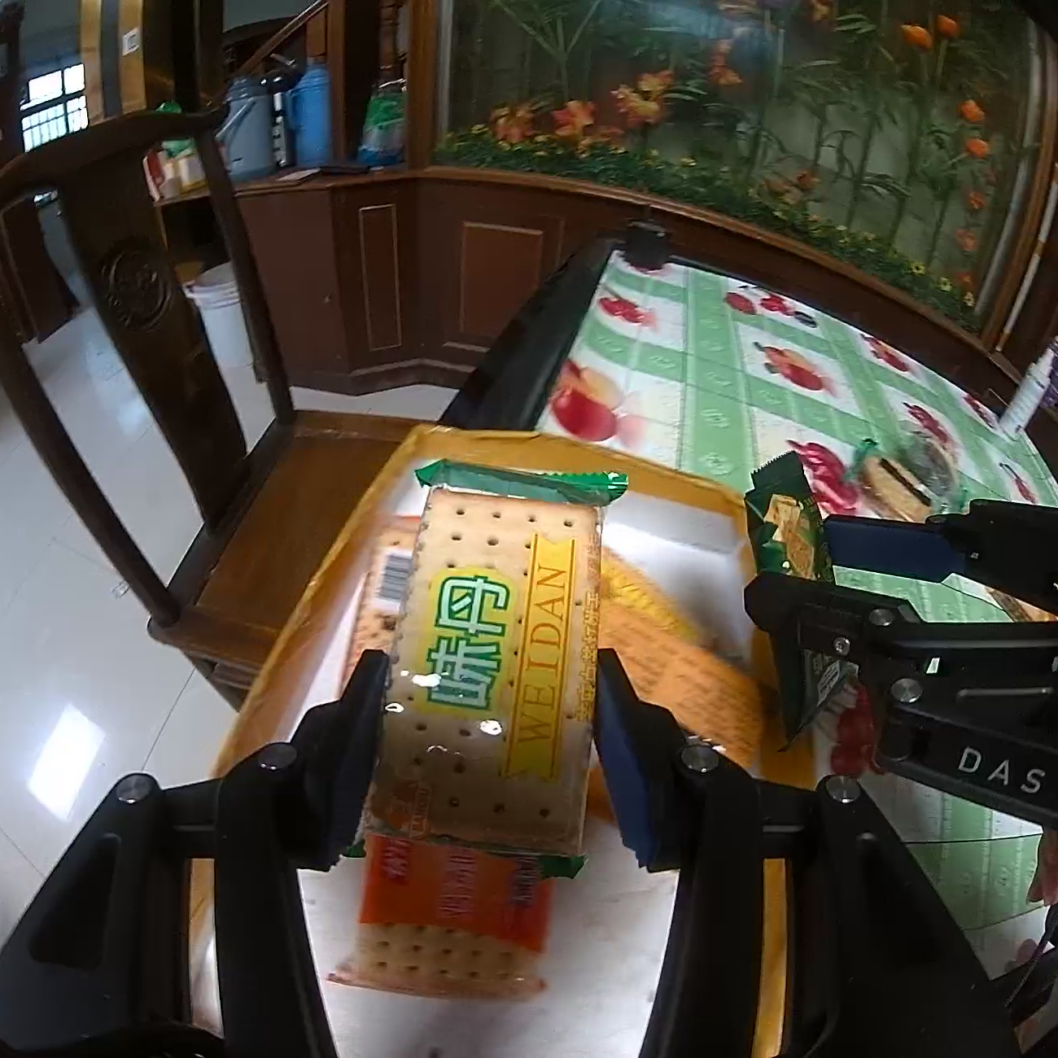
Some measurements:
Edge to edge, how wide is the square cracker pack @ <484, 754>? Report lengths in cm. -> 4.5 cm
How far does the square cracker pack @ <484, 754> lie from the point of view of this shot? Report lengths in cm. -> 9.9 cm
